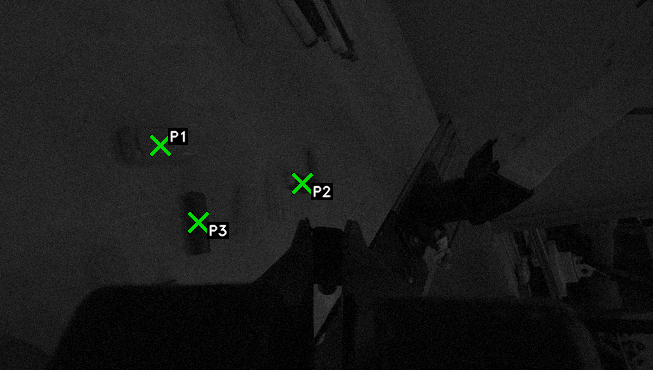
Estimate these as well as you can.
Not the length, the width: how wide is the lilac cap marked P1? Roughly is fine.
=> Best guess: 24 millimetres.
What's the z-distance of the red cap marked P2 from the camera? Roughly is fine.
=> Estimated at 305 millimetres.
